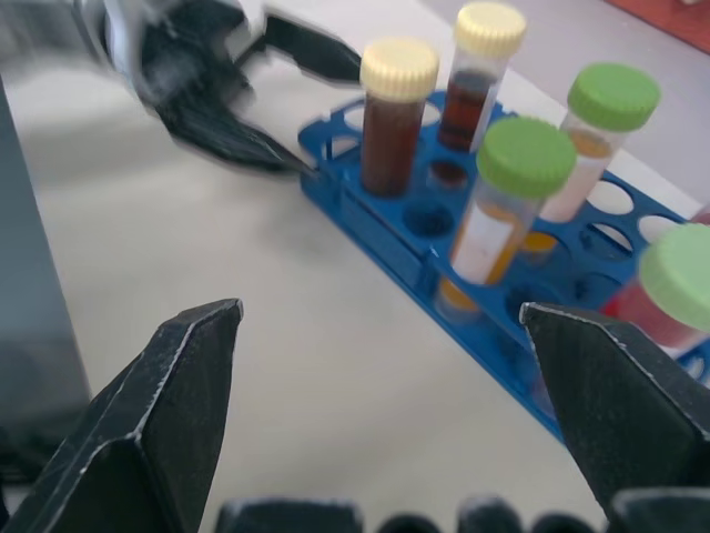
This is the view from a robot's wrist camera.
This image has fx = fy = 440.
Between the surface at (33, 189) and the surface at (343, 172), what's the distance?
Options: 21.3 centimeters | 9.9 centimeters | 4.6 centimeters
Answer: 21.3 centimeters
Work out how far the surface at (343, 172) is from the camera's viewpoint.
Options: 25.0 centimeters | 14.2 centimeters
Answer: 25.0 centimeters
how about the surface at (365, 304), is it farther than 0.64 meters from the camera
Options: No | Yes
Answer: No
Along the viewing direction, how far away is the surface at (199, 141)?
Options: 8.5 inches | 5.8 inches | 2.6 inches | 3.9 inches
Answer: 8.5 inches
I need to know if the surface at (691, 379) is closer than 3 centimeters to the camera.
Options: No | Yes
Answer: No
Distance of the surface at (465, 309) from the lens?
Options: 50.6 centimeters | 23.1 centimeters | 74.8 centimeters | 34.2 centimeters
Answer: 23.1 centimeters
